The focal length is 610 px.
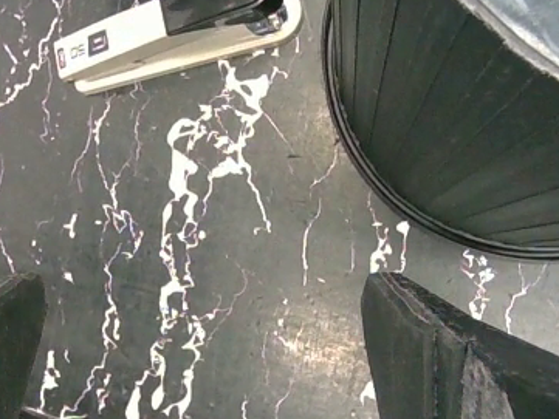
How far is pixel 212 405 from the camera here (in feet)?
1.253

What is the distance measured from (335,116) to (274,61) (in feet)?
0.171

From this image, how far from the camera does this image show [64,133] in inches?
15.73

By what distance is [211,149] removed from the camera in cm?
38.2

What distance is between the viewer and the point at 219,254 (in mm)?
381

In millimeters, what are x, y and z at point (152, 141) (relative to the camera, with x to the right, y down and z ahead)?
(-82, -44, 388)

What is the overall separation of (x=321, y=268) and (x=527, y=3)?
0.286m

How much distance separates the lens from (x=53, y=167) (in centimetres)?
40.1

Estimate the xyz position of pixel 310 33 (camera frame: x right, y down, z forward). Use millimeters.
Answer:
(18, -106, 370)

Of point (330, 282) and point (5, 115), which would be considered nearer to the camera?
point (330, 282)

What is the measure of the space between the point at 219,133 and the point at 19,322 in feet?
0.871

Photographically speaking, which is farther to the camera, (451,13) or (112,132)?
(112,132)

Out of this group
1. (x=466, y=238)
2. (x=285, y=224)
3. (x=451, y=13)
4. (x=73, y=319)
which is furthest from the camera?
(x=73, y=319)

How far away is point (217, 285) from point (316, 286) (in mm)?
62

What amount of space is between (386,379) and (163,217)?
27.6 cm

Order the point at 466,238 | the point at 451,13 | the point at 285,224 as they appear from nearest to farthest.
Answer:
the point at 451,13
the point at 466,238
the point at 285,224

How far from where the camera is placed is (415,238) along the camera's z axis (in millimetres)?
360

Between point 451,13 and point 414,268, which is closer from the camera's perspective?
point 451,13

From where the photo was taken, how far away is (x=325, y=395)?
1.213 ft

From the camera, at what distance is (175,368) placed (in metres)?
0.386

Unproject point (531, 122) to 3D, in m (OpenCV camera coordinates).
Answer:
(0.045, -0.015, 0.112)

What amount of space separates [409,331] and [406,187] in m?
0.200

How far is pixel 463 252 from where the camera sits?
1.167 feet
